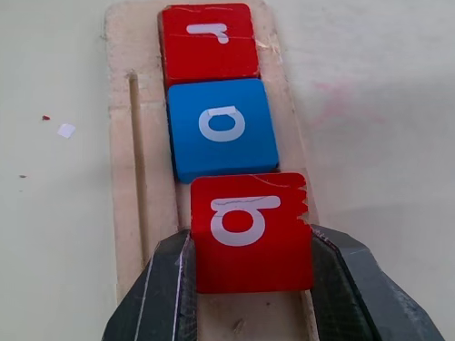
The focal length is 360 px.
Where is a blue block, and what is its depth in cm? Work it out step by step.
Position in the image: (222, 134)
Edges: (172, 135), (271, 121)
Apparent size = √((271 - 172)² + (135 - 121)²) = 100 px
Real size ≈ 3.1 cm
Depth = focal length × real size / apparent size = 360 × 3.1 / 100 = 11.2 cm
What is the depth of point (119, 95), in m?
0.117
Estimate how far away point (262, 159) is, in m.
0.110
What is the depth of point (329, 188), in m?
0.114
